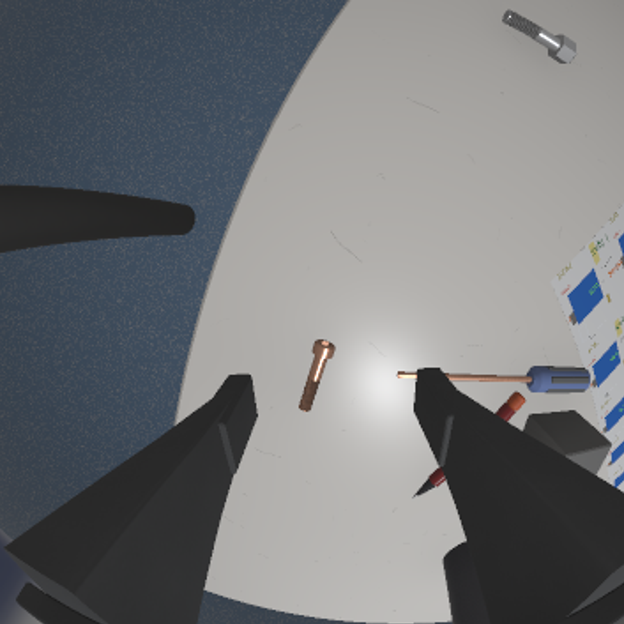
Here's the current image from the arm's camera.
Query: Which side would I find the screwdriver on relative to my fingers, left or right? Answer in JSON.
Result: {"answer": "right"}
Query: Which side would I find point (520, 425) on relative to my fingers, left or right? Answer in JSON.
Result: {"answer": "right"}
Query: Which side would I find point (490, 193) on relative to my fingers, left or right? Answer in JSON.
Result: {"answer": "right"}
Query: Which side would I find point (548, 99) on relative to my fingers, left or right? Answer in JSON.
Result: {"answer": "right"}
Query: How far is the bolt at pixel (315, 372) from where the fingertips are? [cm] Answer in JSON.
Result: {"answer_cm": 1.6}
Query: Estimate how much forward motion is left before the fingertips draw level with the screwdriver. [cm] Answer in JSON.
Result: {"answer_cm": 0.9}
